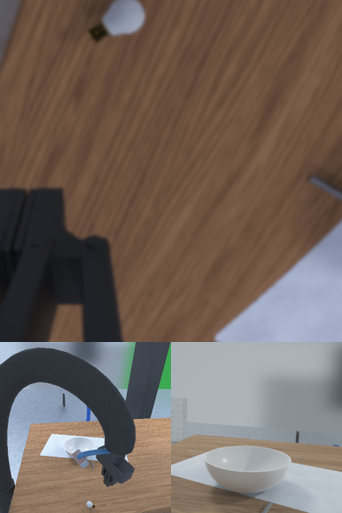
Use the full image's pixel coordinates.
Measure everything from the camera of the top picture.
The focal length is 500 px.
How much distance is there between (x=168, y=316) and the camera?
0.478m

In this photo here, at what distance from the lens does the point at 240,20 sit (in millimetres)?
329

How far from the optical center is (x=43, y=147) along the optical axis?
344mm

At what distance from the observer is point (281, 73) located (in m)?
0.359
